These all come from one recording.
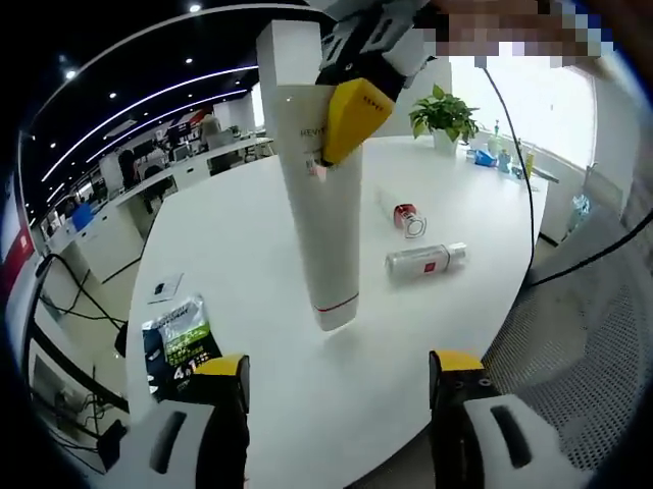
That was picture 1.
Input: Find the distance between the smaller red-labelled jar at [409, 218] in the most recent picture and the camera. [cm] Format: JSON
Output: {"value_cm": 32.7}
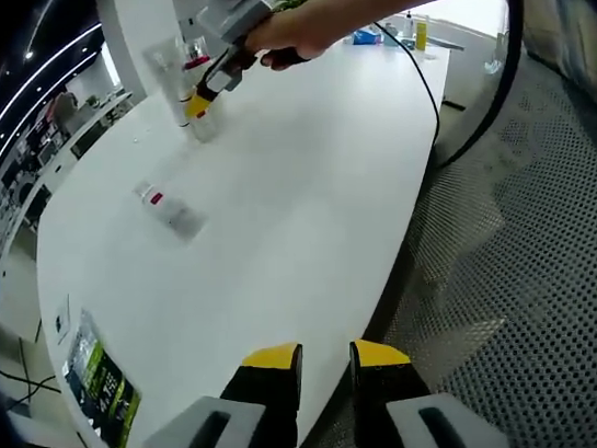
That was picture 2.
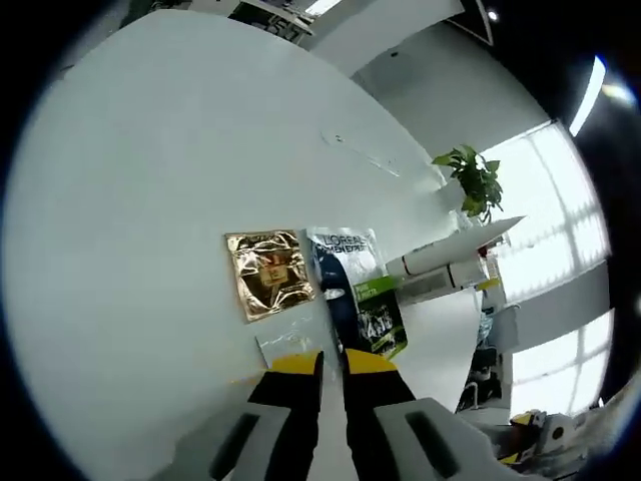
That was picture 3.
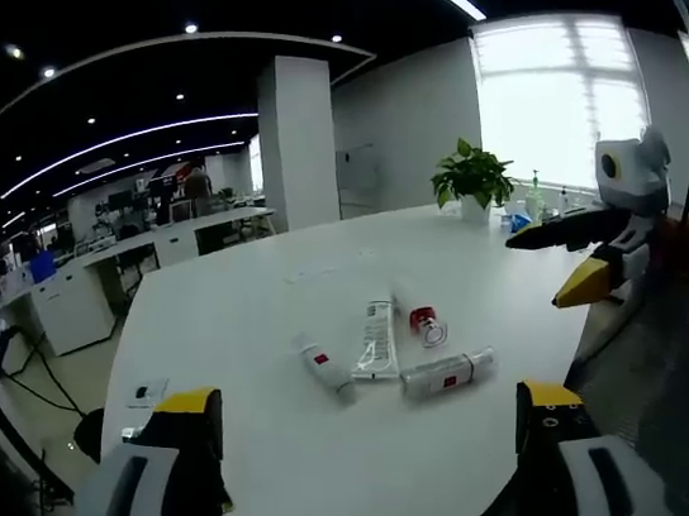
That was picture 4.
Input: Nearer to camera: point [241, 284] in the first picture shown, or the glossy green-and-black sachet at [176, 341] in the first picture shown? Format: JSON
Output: {"value": "glossy green-and-black sachet at [176, 341] in the first picture shown"}
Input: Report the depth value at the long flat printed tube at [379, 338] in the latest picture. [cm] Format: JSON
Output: {"value_cm": 34.7}
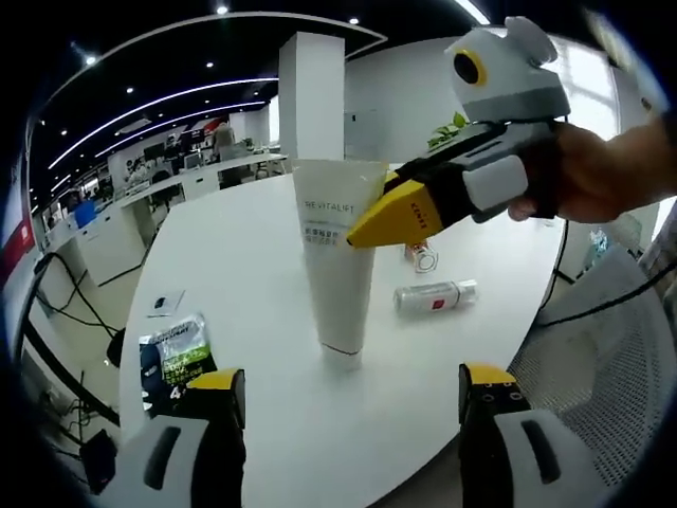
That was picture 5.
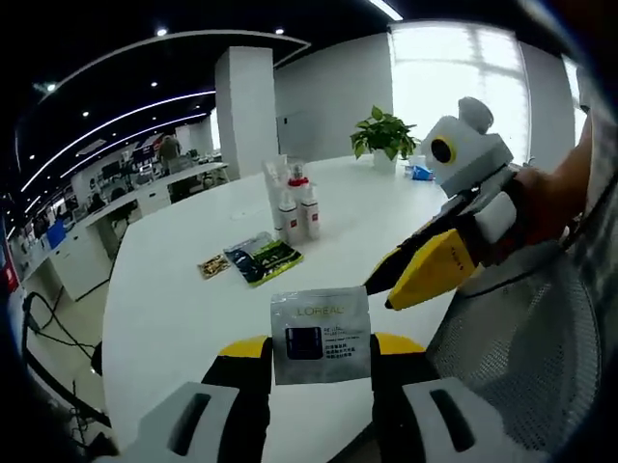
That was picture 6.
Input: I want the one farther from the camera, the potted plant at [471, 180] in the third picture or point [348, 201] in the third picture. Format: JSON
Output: {"value": "potted plant at [471, 180] in the third picture"}
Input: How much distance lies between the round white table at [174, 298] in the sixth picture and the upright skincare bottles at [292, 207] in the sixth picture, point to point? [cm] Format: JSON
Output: {"value_cm": 28.9}
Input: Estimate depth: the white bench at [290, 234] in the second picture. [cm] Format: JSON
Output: {"value_cm": 20.0}
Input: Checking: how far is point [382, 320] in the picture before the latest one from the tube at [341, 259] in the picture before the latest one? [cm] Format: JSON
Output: {"value_cm": 14.8}
